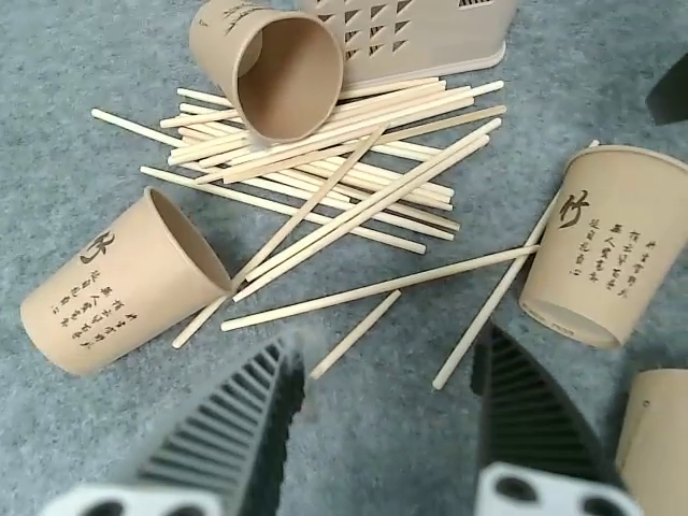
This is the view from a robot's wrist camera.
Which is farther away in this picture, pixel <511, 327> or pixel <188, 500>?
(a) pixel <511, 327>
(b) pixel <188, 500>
a
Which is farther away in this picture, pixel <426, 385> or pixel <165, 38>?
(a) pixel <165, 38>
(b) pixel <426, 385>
a
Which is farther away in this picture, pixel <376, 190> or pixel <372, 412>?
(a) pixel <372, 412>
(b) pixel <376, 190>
b
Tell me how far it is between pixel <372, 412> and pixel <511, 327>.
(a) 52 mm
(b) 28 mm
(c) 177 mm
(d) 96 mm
d
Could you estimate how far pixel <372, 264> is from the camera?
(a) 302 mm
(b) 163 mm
a
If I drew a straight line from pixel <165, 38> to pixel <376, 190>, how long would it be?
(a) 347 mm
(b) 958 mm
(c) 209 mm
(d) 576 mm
c
